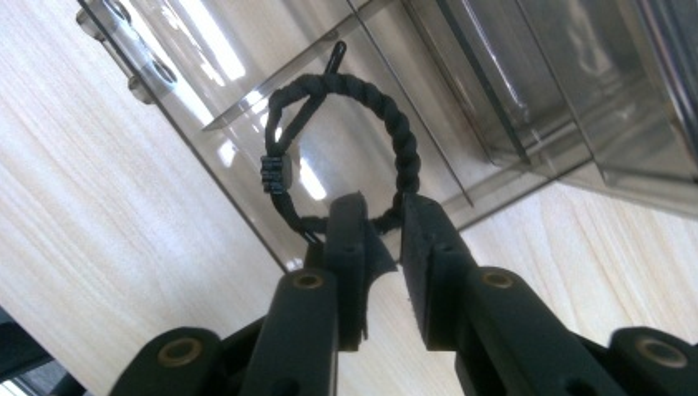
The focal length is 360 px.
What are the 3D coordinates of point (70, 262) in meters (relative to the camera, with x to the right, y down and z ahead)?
(-0.132, 0.031, 0.170)

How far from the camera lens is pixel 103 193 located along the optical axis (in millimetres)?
164

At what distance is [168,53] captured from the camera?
153 mm

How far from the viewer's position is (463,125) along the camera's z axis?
0.529 ft

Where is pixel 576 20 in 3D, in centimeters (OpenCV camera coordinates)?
(4.7, -3.7, 7.4)

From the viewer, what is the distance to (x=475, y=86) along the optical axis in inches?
6.22

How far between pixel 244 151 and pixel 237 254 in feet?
0.161

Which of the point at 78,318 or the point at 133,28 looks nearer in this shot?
the point at 133,28

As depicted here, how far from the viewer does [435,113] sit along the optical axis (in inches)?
6.31

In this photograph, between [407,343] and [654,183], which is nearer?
[654,183]

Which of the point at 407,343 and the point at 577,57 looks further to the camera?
the point at 407,343

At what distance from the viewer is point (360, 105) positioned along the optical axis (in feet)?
0.521

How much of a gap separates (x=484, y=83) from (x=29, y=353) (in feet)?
1.460

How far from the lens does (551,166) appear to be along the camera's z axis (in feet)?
0.398

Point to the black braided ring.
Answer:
(388,106)

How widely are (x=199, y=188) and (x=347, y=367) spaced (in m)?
0.117

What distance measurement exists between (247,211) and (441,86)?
4.11 inches

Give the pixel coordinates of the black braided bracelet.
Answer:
(347,141)

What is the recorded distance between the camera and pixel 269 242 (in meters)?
0.172
